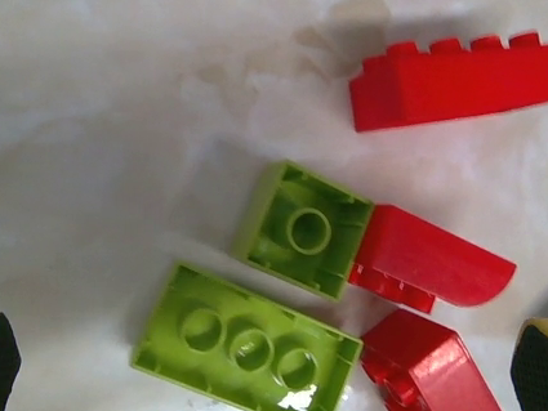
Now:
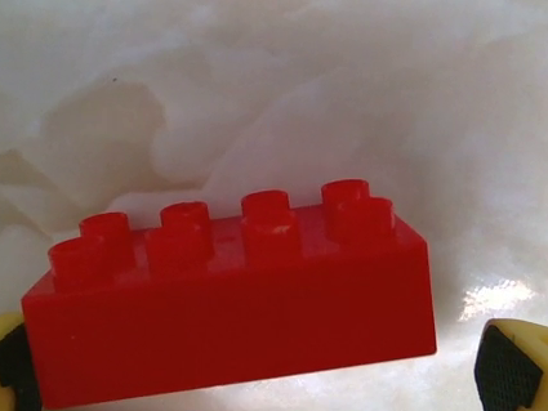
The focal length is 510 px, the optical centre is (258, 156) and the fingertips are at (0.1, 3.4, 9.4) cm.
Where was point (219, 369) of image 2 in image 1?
[466, 106]
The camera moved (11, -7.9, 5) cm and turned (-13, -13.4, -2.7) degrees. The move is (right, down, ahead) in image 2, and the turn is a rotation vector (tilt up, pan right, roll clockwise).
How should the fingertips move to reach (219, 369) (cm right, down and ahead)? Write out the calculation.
Match in image 1: (466, 106)
Lens distortion: small
Corrected for the turn = (466, 106) rotated by (13, 13.4, 2.7) degrees = (645, -17)
Shift in x = 645 - 219 = 426 px
Pixels from centre = 645 - 258 = 387 px
Depth = (focal length × move right - pixels from centre × move ahead) / shift = (510 × 11 - 387 × 5) / 426 = (5610 - 1935) / 426 = 3675 / 426 = 8.6 cm
Right of the camera = (x - centre x) × depth / focal length = (219 - 258) × 8.6 / 510 = -0.7 cm
Down from the camera = (y - centre y) × depth / focal length = (369 - 156) × 8.6 / 510 = 3.6 cm
From the fingertips = (right, down, depth) - fingertips = (-0.7, 3.6, 8.6) - (0.1, 3.4, 9.4) = (-0.8, 0.2, -0.8) cm
Between the fingers? yes
